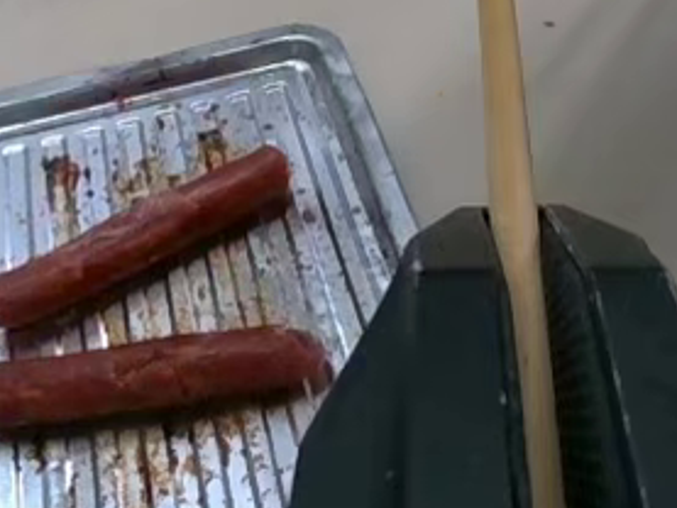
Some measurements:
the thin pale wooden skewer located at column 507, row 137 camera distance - 10 centimetres.
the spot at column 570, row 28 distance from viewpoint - 34 centimetres.
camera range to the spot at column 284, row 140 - 31 centimetres.
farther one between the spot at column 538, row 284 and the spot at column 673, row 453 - The spot at column 538, row 284.
